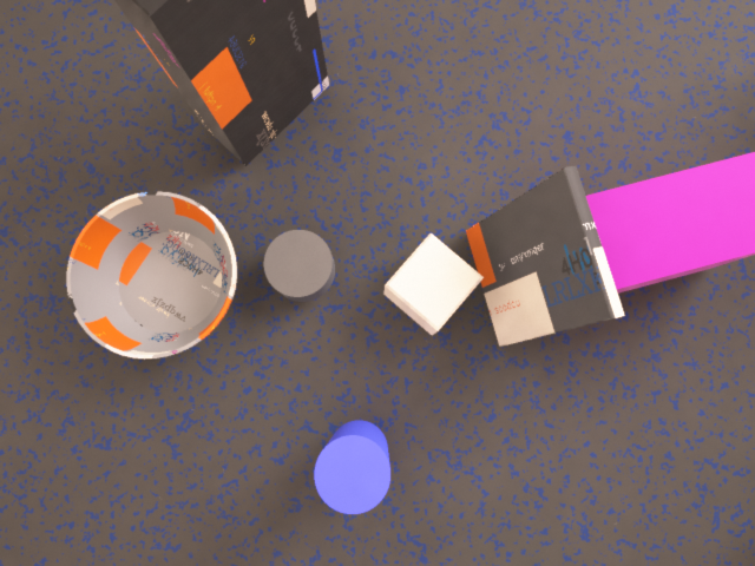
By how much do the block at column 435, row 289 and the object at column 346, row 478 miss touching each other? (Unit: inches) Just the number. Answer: 2
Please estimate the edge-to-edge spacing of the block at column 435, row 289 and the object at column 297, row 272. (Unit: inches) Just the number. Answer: 1
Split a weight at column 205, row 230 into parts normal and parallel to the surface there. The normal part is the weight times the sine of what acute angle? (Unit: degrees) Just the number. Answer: 29
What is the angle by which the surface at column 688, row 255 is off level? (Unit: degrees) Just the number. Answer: 0
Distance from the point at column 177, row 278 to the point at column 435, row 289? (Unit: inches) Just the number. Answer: 6
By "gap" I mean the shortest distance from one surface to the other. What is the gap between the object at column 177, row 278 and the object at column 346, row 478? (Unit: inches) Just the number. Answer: 3
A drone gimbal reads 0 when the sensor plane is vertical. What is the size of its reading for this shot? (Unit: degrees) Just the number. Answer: 82
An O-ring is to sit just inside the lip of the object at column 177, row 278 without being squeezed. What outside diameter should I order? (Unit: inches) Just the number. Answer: 3
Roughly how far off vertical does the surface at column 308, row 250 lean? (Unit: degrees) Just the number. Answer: 90
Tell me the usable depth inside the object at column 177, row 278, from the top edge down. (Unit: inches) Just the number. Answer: 1
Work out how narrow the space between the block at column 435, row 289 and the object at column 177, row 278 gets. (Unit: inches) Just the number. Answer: 3
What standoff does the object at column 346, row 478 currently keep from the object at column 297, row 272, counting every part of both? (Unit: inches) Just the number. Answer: 3
